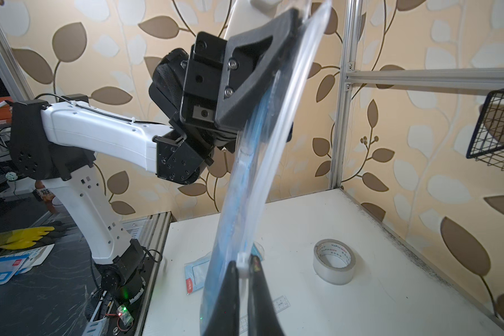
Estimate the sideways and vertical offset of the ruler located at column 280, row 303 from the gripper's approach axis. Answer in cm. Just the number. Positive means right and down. [9.2, 37.3]
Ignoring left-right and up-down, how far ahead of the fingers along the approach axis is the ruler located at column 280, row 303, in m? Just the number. 0.192
